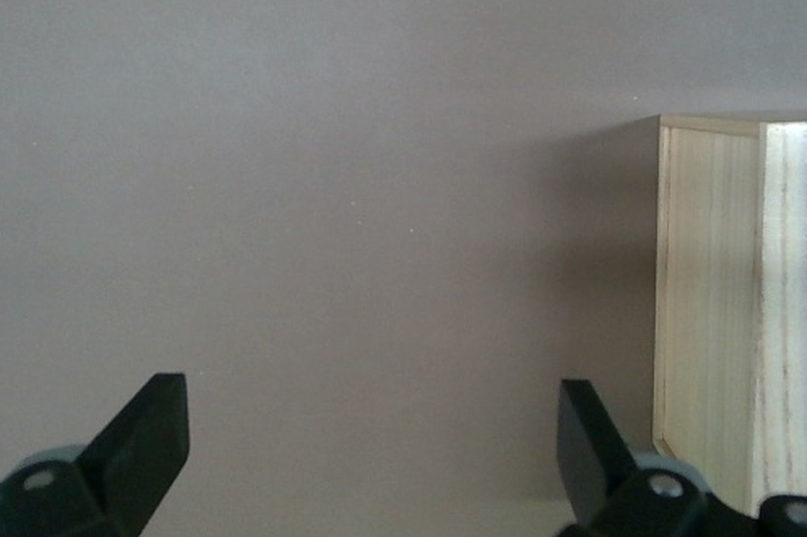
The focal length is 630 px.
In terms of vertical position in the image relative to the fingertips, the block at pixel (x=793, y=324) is further up.
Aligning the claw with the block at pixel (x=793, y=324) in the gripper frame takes 270 mm to the right and 61 mm down.
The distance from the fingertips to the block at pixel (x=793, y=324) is 380 mm.
